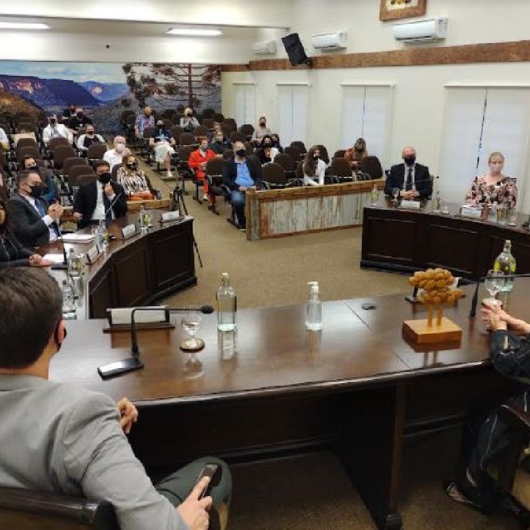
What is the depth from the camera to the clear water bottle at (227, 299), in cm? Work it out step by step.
Edges: (226, 272), (226, 332)
Actual size across the line of sight ≈ 27.6 cm
Apparent size = 332 − 272 = 60 px
Focal length ≈ 500 px
Depth = focal length × actual size ÷ apparent size = 500 × 27.6 ÷ 60 = 230.0 cm
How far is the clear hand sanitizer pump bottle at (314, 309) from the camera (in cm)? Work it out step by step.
Edges: (313, 281), (313, 331)
Actual size across the line of sight ≈ 23.3 cm
Apparent size = 331 − 281 = 50 px
Depth = focal length × actual size ÷ apparent size = 500 × 23.3 ÷ 50 = 233.0 cm
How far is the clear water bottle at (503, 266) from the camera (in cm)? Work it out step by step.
Edges: (505, 240), (505, 292)
Actual size across the line of sight ≈ 31.5 cm
Apparent size = 292 − 240 = 52 px
Depth = focal length × actual size ÷ apparent size = 500 × 31.5 ÷ 52 = 302.9 cm
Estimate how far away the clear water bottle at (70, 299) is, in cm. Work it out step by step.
Edges: (68, 279), (70, 319)
Actual size across the line of sight ≈ 22.3 cm
Apparent size = √((70 − 68)² + (319 − 279)²) = 40 px
Depth = focal length × actual size ÷ apparent size = 500 × 22.3 ÷ 40 = 278.8 cm
